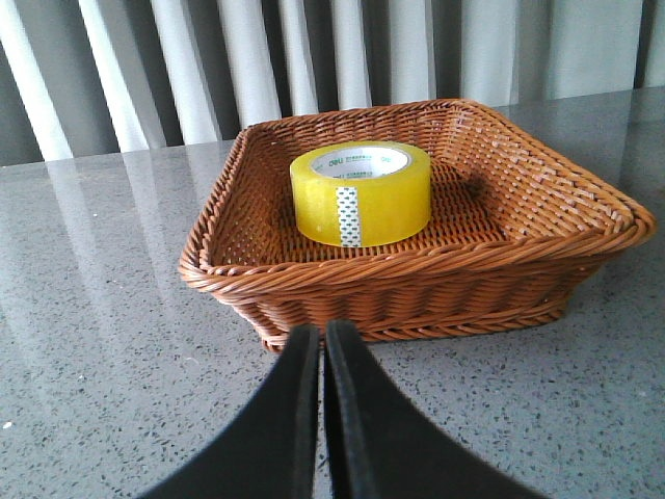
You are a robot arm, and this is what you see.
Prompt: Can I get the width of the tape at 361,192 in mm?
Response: Around 106 mm across.

